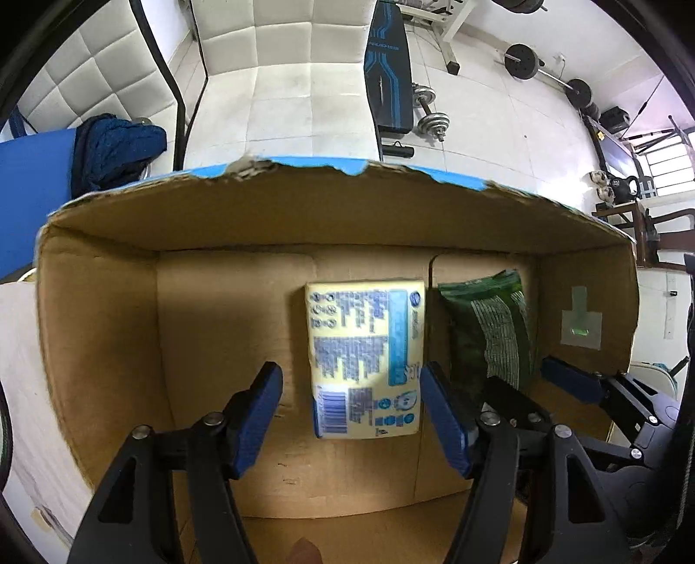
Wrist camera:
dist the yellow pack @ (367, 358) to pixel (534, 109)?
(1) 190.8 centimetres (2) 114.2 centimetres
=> (1) 190.8 centimetres
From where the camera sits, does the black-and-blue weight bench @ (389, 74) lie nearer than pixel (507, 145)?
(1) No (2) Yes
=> (2) Yes
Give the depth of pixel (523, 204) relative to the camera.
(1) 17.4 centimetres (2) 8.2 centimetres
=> (2) 8.2 centimetres
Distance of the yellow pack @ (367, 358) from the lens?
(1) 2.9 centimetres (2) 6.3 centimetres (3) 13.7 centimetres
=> (3) 13.7 centimetres
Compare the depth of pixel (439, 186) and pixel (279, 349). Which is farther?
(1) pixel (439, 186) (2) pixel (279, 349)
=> (2) pixel (279, 349)
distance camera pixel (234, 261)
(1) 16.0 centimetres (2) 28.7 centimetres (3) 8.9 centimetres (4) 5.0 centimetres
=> (1) 16.0 centimetres
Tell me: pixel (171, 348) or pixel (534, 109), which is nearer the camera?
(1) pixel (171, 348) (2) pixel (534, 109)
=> (1) pixel (171, 348)
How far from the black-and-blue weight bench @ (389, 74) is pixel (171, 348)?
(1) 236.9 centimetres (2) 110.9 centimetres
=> (2) 110.9 centimetres
